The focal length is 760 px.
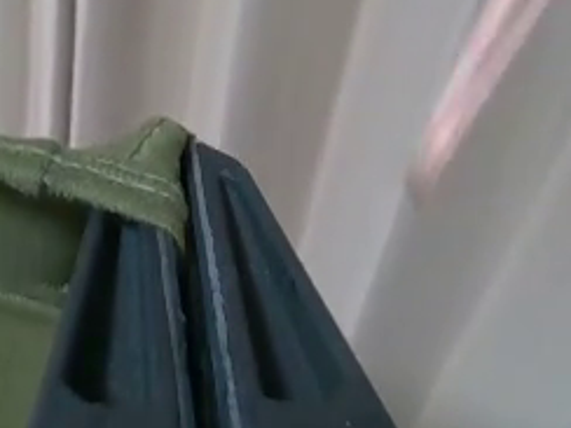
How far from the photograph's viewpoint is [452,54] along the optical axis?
683mm

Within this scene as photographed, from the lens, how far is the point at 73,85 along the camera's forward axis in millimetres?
803

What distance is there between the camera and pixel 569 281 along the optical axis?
74.8 centimetres

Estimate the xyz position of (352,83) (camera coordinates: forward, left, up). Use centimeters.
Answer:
(71.0, -5.7, 11.7)

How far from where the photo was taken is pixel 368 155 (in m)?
0.76

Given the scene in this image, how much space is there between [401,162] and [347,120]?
6.7 cm

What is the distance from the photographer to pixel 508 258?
0.75 m

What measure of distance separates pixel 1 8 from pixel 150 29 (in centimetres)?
17.3

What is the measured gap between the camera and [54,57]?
80.7 centimetres

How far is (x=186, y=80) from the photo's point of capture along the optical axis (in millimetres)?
782

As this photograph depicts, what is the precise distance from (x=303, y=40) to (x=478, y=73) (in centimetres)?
14.6

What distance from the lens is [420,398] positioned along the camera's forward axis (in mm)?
888

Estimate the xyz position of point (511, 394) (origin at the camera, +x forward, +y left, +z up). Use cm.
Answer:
(85.0, -22.4, -18.4)

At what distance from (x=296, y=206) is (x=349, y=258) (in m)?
0.09

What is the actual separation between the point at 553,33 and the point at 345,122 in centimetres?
18.7

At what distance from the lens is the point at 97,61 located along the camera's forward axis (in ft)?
2.49

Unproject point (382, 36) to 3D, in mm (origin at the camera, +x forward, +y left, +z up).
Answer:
(680, -80, 152)

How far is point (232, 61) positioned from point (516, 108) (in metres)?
0.25
